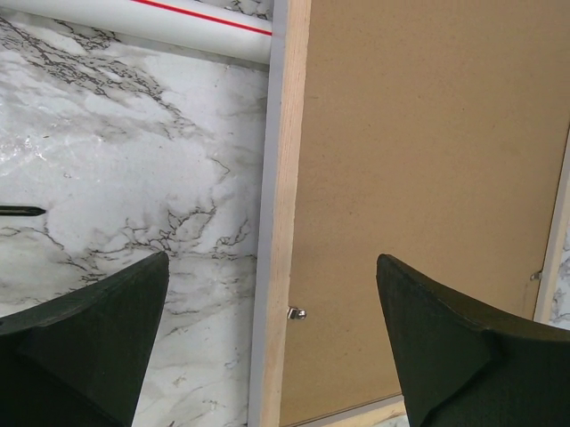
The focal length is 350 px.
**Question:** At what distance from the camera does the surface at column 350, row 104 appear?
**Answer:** I'd estimate 23.2 cm.

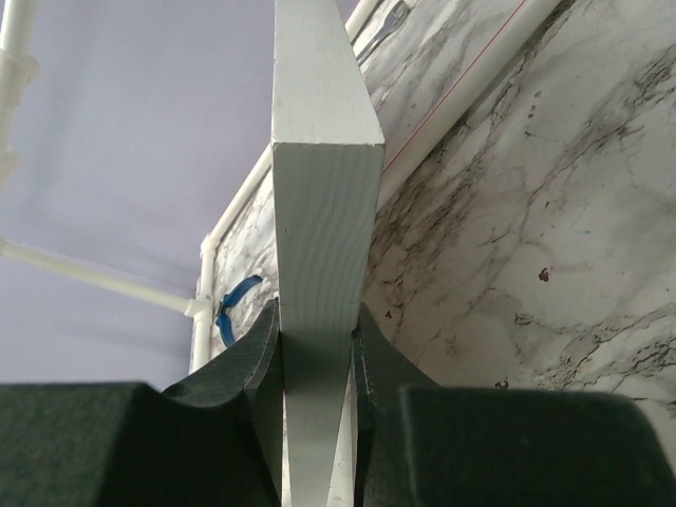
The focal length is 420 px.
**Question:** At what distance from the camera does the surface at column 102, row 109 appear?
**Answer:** I'd estimate 71.7 cm.

